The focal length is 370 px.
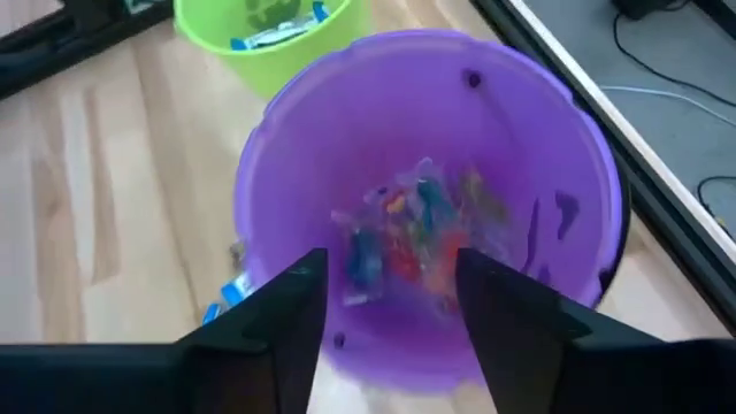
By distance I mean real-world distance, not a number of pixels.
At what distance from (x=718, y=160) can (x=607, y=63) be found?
0.439 m

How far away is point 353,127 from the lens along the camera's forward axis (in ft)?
0.816

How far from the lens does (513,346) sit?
2.99 inches

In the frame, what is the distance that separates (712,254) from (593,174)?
15.7 cm

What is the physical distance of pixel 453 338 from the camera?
0.229 meters

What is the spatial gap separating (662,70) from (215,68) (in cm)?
141.8

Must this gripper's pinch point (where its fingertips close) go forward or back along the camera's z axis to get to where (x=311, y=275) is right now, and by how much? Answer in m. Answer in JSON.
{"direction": "back", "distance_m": 0.025}

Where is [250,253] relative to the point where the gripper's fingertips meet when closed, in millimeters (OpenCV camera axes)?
(-65, 4, 65)

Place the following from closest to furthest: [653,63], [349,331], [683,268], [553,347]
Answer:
[553,347] → [349,331] → [683,268] → [653,63]

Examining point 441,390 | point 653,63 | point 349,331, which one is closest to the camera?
point 441,390

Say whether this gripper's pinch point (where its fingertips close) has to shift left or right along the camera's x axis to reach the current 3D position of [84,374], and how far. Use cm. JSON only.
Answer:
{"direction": "left", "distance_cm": 3.6}

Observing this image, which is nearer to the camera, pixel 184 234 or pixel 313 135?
pixel 313 135

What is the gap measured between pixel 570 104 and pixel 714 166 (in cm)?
129.5

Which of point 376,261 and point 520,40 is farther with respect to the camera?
point 520,40

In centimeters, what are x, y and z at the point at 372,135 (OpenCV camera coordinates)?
(0.4, -4.8, 26.1)

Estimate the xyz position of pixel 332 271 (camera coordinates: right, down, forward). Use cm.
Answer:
(-2.4, 4.9, 27.1)

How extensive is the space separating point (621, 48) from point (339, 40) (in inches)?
54.99

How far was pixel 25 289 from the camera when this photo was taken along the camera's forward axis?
0.350 meters

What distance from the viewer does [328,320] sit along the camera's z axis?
189 mm

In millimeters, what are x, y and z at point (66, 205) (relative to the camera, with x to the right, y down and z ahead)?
(-305, 1, 376)

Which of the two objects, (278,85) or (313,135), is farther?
(278,85)

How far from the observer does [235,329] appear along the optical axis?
61mm

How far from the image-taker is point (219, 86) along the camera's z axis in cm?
39.4

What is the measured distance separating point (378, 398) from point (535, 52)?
30.9 cm

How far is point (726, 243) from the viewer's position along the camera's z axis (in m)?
0.250

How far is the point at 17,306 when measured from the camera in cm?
34.5

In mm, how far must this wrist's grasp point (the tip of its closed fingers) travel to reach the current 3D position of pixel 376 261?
176
